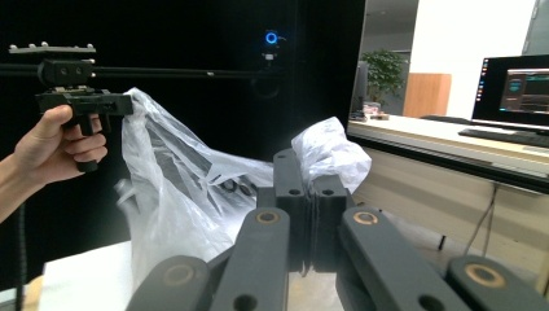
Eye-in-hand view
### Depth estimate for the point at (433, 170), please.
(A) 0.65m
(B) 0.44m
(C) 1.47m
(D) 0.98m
C

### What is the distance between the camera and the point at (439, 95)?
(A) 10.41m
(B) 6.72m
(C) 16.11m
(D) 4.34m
D

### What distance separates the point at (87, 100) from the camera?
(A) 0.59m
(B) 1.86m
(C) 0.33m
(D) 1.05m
C

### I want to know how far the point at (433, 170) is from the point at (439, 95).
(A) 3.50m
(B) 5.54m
A

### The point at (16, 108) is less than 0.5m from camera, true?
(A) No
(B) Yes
A

